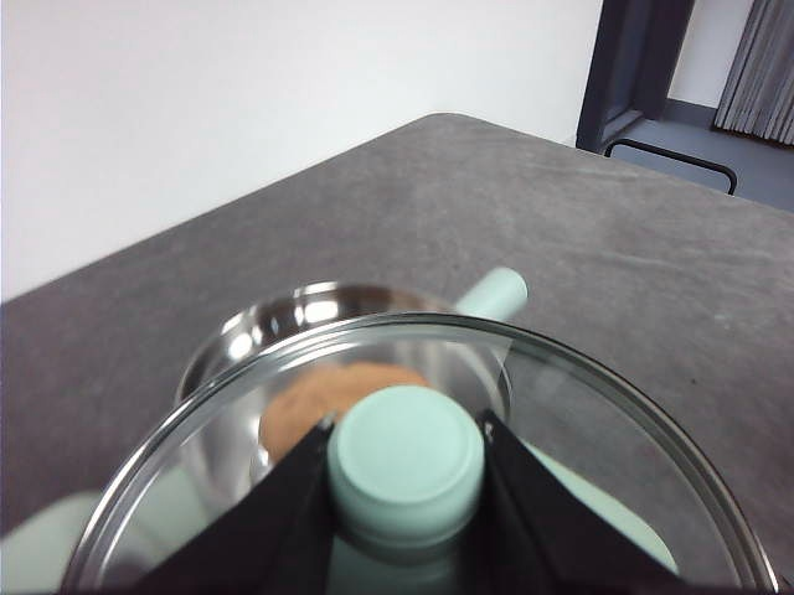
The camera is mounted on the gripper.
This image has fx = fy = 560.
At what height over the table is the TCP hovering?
Roughly 9 inches
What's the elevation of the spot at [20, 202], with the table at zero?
Roughly 3 inches
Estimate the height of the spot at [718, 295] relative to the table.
Roughly 0 inches
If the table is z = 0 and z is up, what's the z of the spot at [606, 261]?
Roughly 0 inches
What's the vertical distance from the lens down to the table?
Roughly 13 inches
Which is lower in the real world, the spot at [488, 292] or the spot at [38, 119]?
The spot at [488, 292]
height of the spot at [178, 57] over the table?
Roughly 7 inches
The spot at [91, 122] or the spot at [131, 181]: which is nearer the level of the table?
The spot at [131, 181]
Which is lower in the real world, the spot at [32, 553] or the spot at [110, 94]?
The spot at [32, 553]
